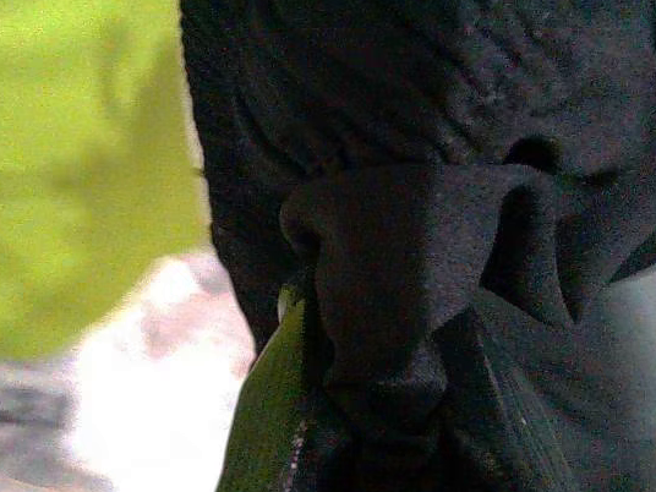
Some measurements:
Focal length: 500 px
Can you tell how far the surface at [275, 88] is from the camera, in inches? 3.0 in
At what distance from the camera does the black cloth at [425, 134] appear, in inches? 2.4 in
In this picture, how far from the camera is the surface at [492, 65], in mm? 61 mm
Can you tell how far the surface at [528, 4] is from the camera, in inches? 2.4 in
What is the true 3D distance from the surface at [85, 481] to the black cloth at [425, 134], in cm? 75.9 cm
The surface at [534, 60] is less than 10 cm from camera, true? yep
